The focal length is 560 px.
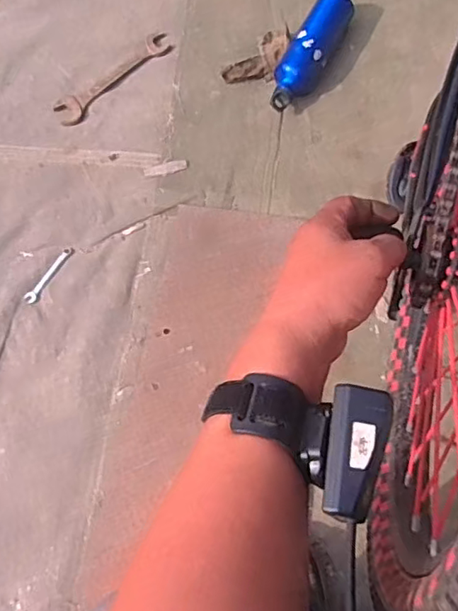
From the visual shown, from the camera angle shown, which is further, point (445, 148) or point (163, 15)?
point (163, 15)

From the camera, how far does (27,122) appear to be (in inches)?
39.86

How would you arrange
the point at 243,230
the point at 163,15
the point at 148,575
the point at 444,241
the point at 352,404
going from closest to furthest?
the point at 148,575
the point at 352,404
the point at 444,241
the point at 243,230
the point at 163,15

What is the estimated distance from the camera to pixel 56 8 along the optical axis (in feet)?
3.579

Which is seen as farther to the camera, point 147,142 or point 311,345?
point 147,142

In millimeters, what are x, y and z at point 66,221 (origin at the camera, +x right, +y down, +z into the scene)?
(-274, -142, 946)

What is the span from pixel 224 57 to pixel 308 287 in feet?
2.662

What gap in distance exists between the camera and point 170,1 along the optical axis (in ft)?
3.537

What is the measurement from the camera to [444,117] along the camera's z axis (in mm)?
419

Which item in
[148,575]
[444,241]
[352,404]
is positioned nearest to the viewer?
[148,575]

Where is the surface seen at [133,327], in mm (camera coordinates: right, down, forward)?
(-147, 34, 871)

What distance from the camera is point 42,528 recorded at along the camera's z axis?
0.792 metres

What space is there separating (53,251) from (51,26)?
48.3cm

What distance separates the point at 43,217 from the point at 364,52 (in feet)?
2.108

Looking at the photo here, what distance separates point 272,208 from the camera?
3.008 ft

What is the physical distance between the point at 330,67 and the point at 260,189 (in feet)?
0.863

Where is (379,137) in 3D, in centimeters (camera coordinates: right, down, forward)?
(25.3, -28.3, 93.1)

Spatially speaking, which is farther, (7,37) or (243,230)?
(7,37)

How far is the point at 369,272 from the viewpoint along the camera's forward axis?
0.347 m

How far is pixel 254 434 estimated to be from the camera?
29.8 centimetres

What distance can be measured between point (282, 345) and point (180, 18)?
942 millimetres

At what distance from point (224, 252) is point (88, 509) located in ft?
1.378

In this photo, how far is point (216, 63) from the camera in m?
1.015
